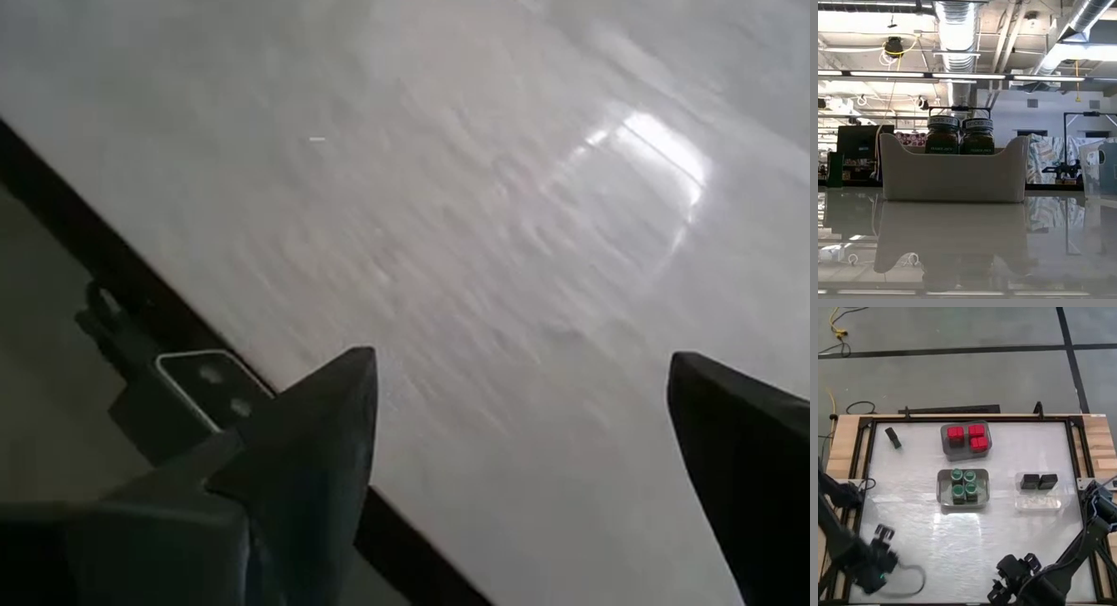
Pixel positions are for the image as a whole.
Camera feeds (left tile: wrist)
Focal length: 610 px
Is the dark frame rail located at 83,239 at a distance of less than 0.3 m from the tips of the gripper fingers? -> yes
